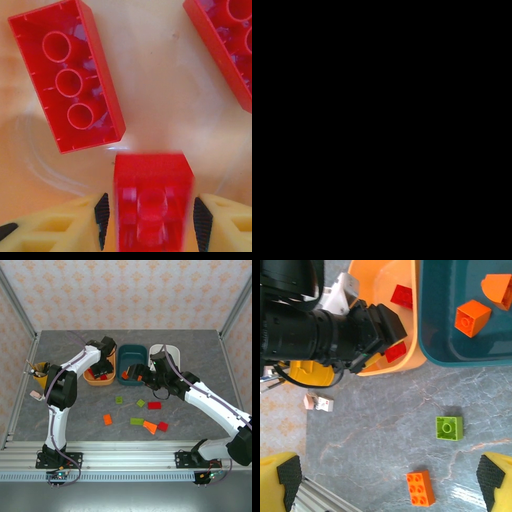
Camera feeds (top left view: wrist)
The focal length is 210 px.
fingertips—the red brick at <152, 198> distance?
Roughly 0.7 cm.

